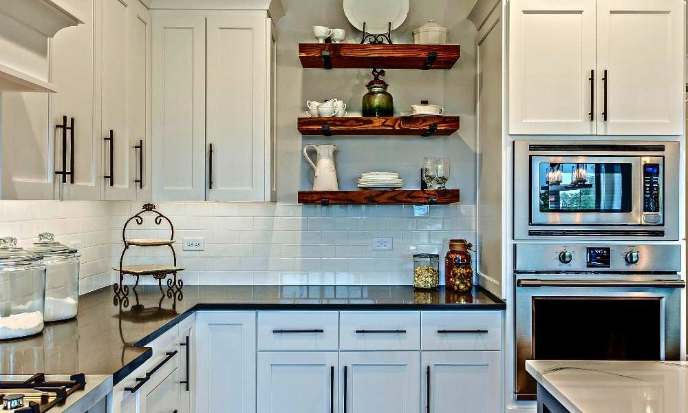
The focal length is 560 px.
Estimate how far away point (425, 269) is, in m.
3.193
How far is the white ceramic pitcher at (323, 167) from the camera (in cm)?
323.0
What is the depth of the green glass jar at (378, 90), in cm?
317.6
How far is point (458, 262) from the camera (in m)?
3.172
